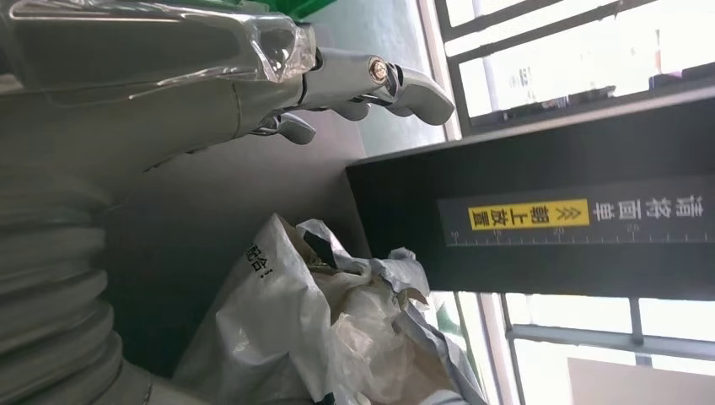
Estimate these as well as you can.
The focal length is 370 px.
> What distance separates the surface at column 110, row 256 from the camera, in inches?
7.4
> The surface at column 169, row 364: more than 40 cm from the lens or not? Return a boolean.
false
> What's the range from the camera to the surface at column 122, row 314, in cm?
18.9
